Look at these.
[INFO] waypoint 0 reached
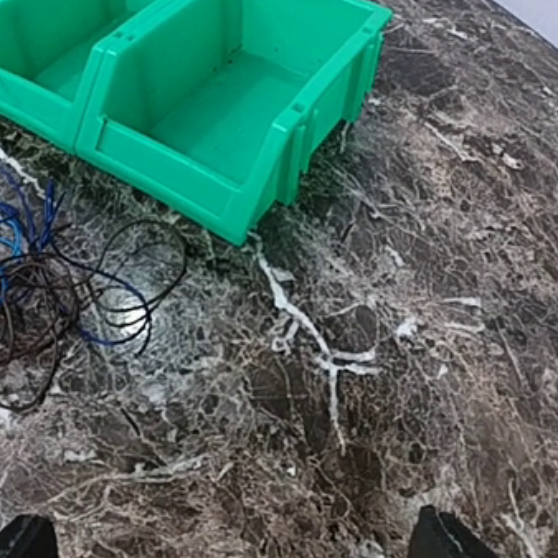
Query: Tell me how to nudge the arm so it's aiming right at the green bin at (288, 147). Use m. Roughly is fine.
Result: right: 0.03 metres, then up: 0.02 metres
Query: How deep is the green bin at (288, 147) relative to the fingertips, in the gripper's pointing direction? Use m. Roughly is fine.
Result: approx. 0.22 metres
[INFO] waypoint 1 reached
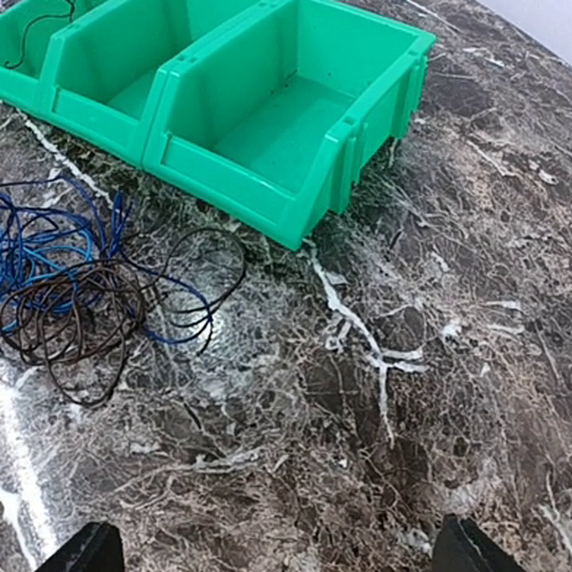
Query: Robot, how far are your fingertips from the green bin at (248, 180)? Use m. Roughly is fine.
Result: approx. 0.22 metres
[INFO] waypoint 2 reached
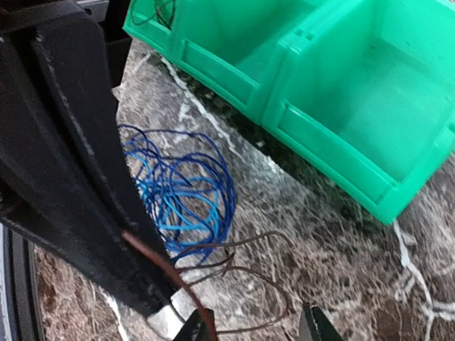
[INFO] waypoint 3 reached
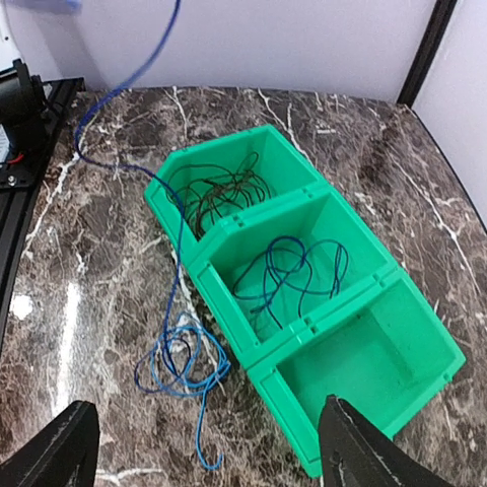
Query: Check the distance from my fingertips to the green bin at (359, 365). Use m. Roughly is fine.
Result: approx. 0.30 metres
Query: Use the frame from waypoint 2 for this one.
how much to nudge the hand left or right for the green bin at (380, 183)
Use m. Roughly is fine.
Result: right: 0.08 metres
